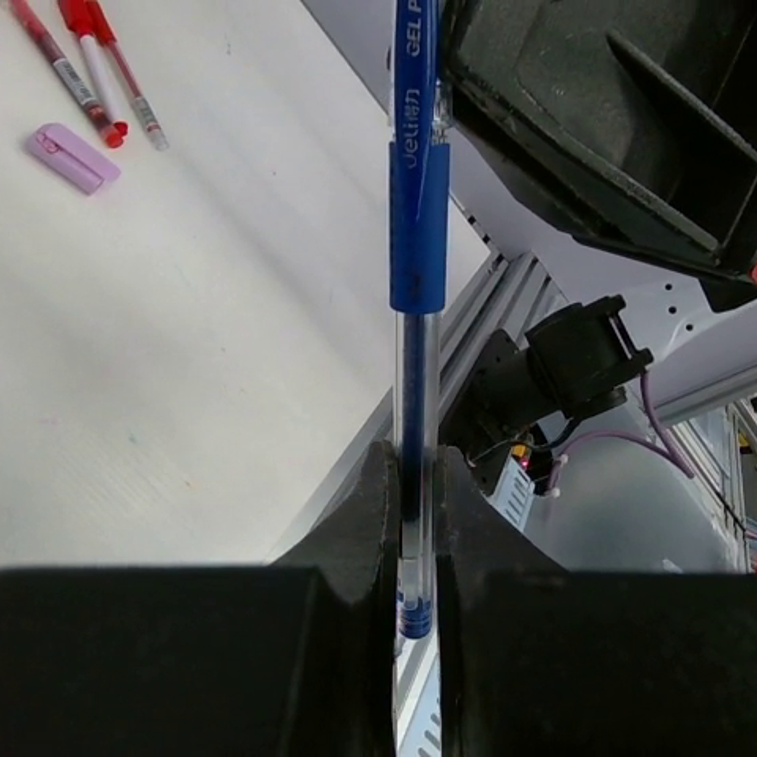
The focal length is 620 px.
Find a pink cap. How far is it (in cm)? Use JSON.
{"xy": [54, 142], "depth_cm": 33.9}
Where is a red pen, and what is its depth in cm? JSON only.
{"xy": [32, 24], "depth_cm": 37.2}
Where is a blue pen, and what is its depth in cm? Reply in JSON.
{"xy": [418, 150], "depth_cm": 10.0}
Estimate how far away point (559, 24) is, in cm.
10.1
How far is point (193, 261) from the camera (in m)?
0.395
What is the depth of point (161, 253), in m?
0.379
